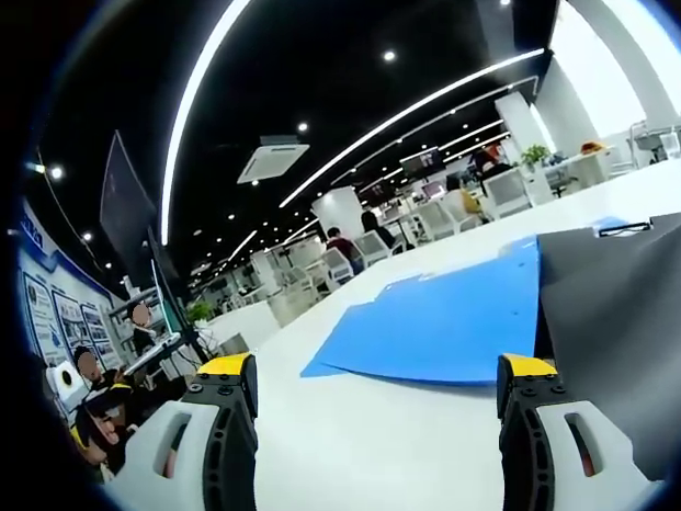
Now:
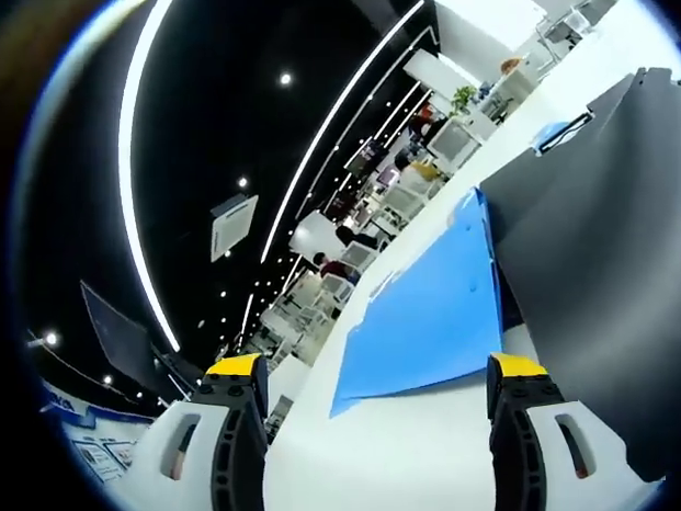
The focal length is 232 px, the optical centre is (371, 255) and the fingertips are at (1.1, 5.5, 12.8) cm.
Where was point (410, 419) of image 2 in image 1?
[403, 407]
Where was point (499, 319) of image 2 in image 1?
[533, 347]
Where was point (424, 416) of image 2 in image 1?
[421, 408]
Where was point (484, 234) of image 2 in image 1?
[535, 274]
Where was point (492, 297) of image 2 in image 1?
[531, 326]
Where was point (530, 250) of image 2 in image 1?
[568, 304]
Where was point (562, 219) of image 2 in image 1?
[605, 290]
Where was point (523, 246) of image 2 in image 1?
[564, 298]
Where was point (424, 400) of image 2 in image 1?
[424, 395]
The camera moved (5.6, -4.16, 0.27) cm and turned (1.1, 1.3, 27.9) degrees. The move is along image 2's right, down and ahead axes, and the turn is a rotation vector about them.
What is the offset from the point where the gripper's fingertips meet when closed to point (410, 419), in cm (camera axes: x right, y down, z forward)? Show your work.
In image 1: (403, 407)
Lens distortion: too large to triangulate
Estimated depth ≈ 18.9 cm
Right of the camera ≈ 3.9 cm
Down from the camera ≈ 16.6 cm
Offset = (right, down, depth) - fingertips = (3.9, 16.6, 18.9) - (1.1, 5.5, 12.8) = (2.8, 11.1, 6.1) cm
Between the fingers? no
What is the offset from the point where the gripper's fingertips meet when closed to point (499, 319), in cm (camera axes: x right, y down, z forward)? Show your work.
In image 1: (533, 347)
Lens distortion: too large to triangulate
Estimated depth ≈ 15.5 cm
Right of the camera ≈ 9.9 cm
Down from the camera ≈ 5.0 cm
Offset = (right, down, depth) - fingertips = (9.9, 5.0, 15.5) - (1.1, 5.5, 12.8) = (8.8, -0.5, 2.7) cm
Between the fingers? no
